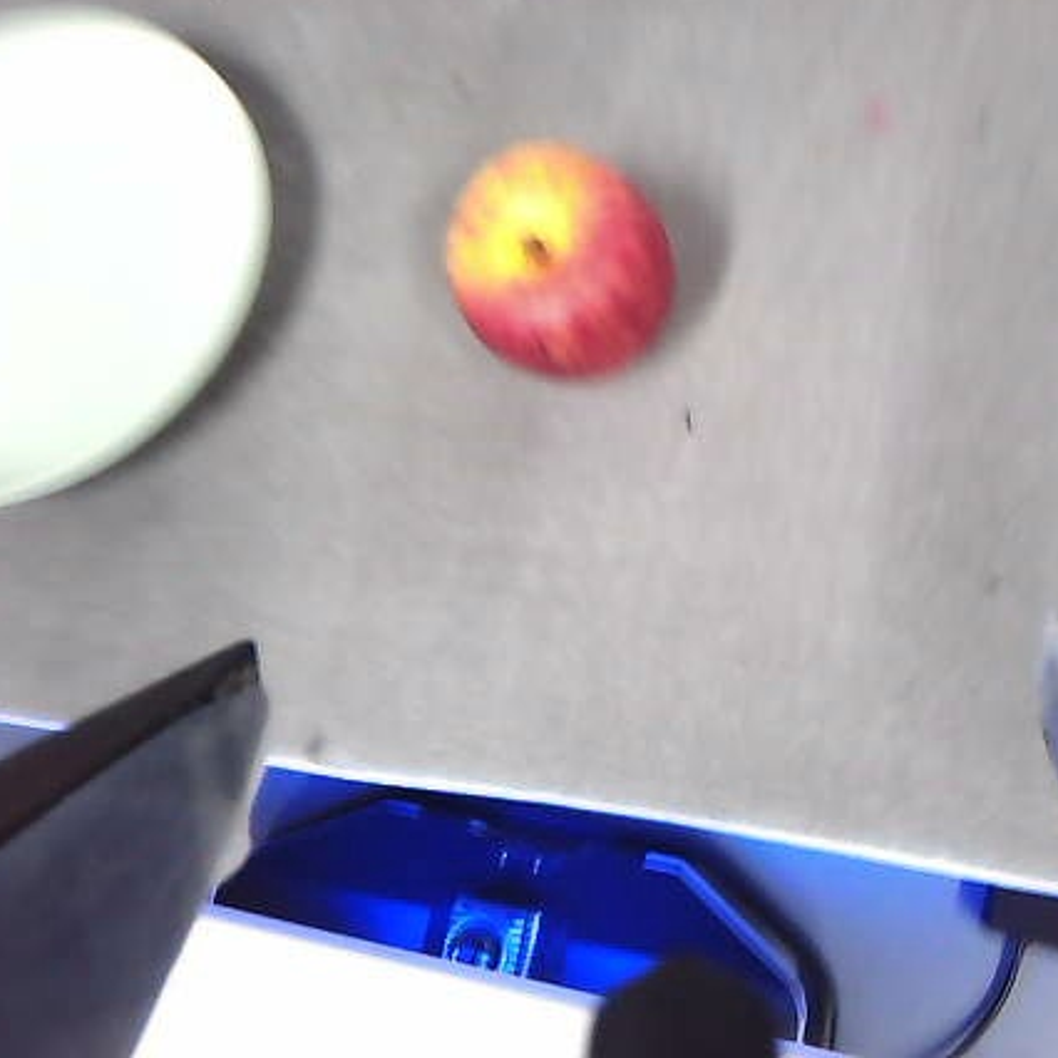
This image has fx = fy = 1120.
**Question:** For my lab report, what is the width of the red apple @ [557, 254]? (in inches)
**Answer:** 2.9

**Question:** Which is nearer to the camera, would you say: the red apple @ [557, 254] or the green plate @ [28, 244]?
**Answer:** red apple

